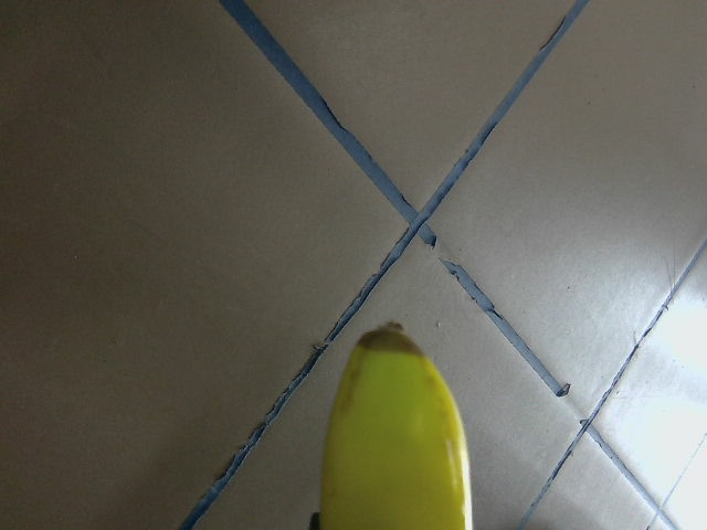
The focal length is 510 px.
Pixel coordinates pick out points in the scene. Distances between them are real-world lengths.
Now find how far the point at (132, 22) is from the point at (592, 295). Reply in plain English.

The distance separating the point at (592, 295) and the point at (132, 22) is roughly 473 mm.

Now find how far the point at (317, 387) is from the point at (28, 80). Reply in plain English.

The distance separating the point at (28, 80) and the point at (317, 387) is roughly 242 mm.

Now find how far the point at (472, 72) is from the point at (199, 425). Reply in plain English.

The distance separating the point at (199, 425) and the point at (472, 72) is roughly 291 mm.

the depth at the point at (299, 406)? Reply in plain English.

In this image, the depth of the point at (299, 406) is roughly 352 mm.

